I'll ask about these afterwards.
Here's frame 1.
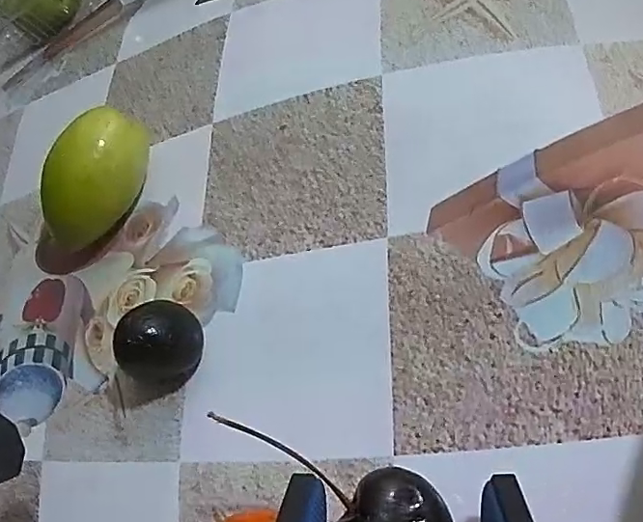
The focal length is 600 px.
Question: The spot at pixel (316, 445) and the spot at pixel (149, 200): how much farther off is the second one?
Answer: Around 6.8 centimetres, I think.

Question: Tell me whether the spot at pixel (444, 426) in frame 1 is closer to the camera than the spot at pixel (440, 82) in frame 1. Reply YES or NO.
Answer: YES

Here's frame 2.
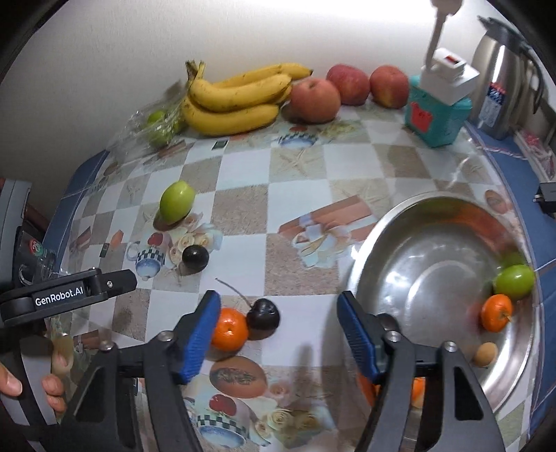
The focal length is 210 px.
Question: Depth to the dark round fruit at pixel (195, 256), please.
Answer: 19.4 centimetres, roughly.

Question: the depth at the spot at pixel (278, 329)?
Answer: Estimated at 17.1 centimetres.

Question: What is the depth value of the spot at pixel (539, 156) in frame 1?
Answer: 16.0 centimetres.

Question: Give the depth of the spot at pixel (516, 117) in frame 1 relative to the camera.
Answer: Estimated at 16.9 centimetres.

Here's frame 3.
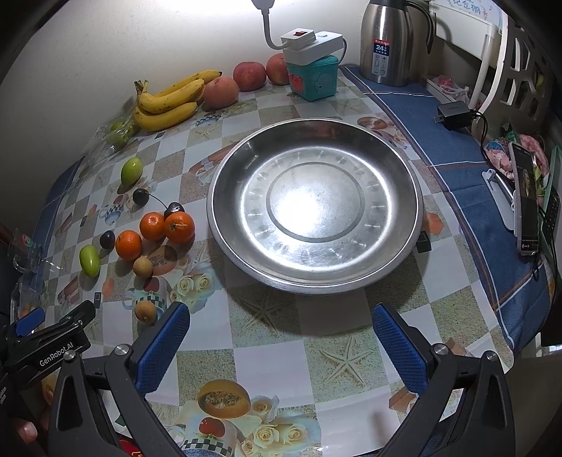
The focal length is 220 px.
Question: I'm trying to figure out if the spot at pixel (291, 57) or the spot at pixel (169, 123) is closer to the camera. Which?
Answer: Going with the spot at pixel (291, 57).

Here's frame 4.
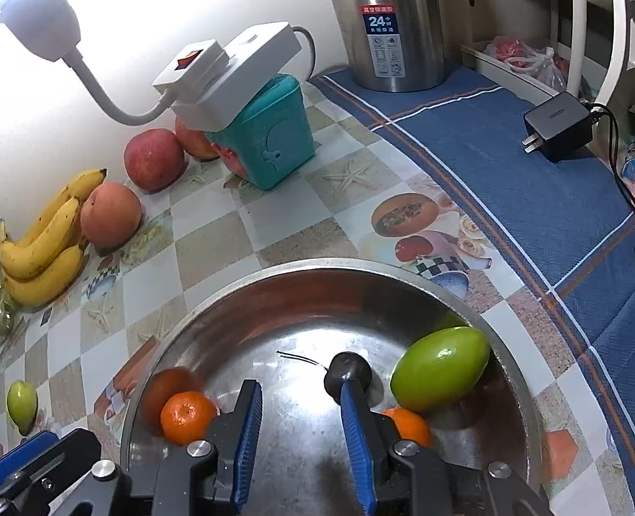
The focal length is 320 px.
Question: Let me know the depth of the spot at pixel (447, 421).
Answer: 14.6 centimetres.

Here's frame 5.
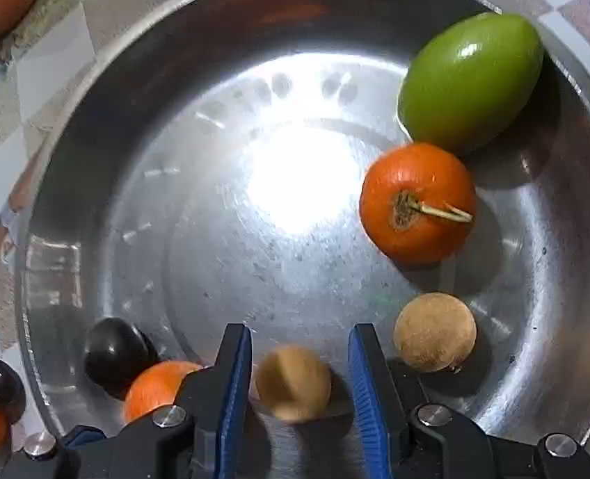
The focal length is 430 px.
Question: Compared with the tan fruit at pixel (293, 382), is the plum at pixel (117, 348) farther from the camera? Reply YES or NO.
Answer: YES

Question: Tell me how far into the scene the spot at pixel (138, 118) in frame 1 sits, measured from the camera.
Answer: Looks like 24.4 centimetres.

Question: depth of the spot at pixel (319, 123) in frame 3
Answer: About 26.4 centimetres from the camera.

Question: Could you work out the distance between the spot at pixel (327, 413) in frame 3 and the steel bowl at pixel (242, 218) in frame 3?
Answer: approx 22.2 centimetres

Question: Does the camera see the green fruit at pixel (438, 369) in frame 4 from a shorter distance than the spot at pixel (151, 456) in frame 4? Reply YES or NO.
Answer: YES

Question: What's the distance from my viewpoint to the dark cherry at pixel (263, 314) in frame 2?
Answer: 16.0 centimetres.

